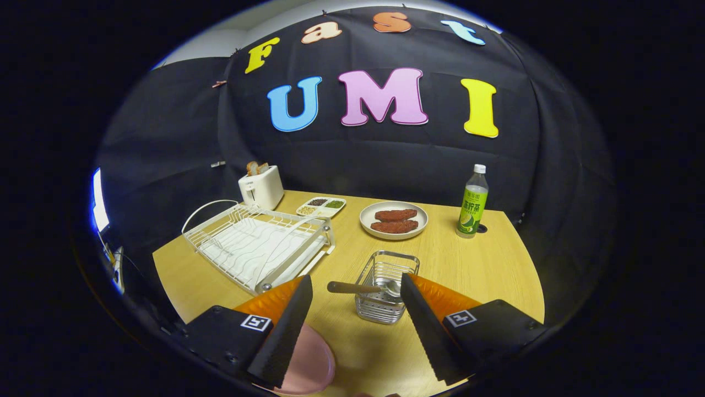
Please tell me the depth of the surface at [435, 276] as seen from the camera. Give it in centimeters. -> About 30.2 centimeters
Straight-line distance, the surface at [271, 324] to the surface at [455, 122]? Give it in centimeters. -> About 76.6 centimeters
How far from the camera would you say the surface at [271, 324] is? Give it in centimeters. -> About 6.4 centimeters
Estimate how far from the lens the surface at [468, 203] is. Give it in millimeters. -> About 379 millimeters
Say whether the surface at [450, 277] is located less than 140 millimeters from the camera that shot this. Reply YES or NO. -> NO
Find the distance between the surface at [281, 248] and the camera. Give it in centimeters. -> About 42.3 centimeters
